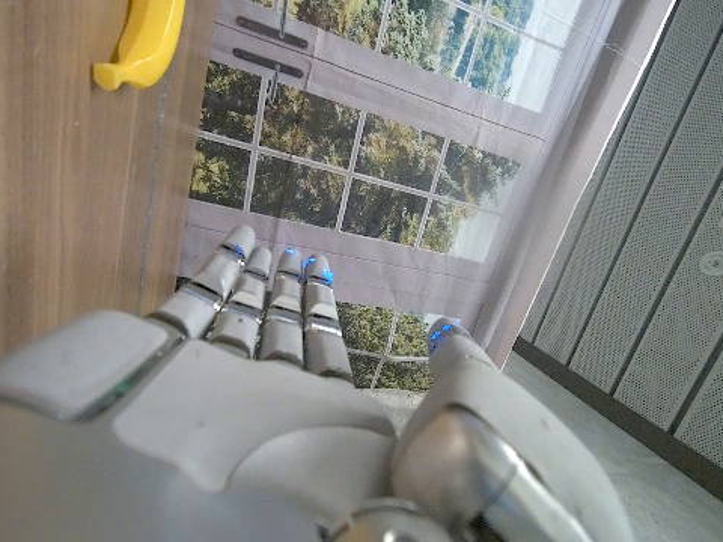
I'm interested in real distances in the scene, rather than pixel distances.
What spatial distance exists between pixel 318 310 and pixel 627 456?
1.348m

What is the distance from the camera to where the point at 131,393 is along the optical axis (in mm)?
58

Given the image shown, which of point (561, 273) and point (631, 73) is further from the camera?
point (561, 273)

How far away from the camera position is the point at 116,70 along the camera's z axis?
0.718 ft

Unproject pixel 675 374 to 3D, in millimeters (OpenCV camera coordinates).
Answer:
(1016, 313, 1161)

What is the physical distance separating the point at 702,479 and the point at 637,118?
1.189 meters

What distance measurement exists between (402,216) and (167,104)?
50.2 centimetres

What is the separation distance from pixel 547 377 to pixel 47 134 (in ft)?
5.730

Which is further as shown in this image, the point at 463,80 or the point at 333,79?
the point at 463,80

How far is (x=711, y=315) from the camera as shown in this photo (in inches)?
44.11

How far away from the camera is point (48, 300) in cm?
20.7

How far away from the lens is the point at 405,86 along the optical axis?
691 mm

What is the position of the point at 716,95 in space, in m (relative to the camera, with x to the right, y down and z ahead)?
(1.187, -0.543, 1.242)

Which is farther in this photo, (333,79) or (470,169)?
(470,169)

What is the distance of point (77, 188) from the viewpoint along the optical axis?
0.719 feet

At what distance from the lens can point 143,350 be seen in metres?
0.067

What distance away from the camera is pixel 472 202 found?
80.8 centimetres

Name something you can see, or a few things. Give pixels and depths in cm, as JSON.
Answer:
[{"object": "yellow toy banana", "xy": [139, 47], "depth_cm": 24.1}]
